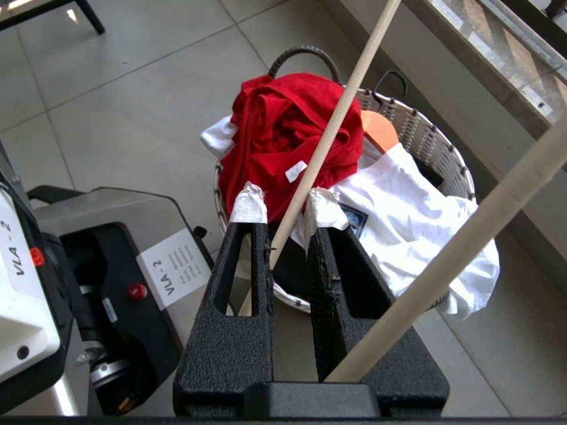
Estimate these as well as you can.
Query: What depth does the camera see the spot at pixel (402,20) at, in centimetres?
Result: I'd say 84.7 centimetres.
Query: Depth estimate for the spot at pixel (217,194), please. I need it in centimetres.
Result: Somewhere near 55.9 centimetres.
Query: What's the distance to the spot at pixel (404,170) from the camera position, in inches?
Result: The spot at pixel (404,170) sits about 21.6 inches away.
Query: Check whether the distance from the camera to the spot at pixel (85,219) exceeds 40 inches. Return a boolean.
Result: False
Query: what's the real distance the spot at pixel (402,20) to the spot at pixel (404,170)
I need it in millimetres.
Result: They're about 472 millimetres apart.
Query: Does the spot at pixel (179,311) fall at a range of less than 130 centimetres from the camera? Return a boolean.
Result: True
